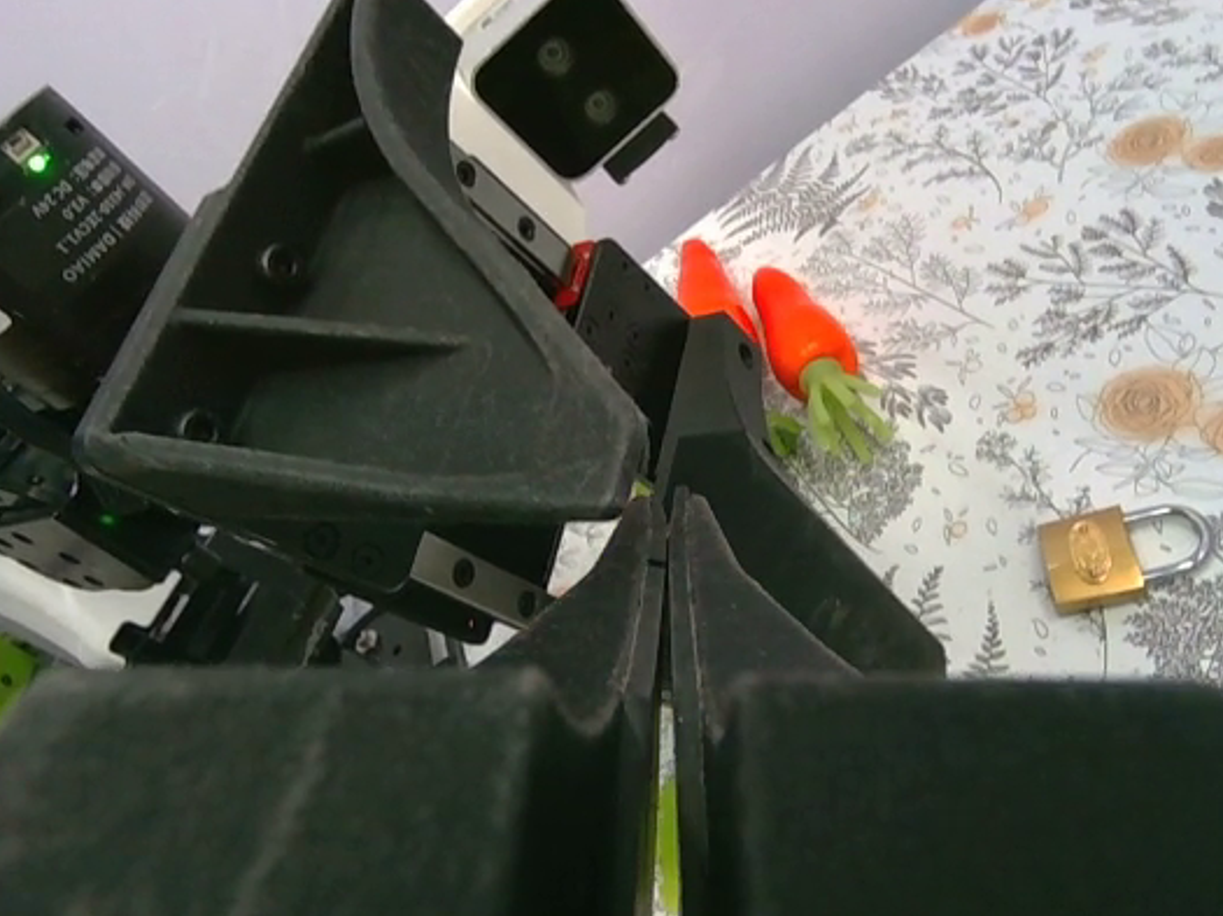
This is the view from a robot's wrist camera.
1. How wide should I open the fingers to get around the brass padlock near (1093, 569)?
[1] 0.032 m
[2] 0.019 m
[1] 0.032 m
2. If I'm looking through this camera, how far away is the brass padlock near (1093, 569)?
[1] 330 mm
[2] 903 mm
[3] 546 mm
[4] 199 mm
[1] 330 mm
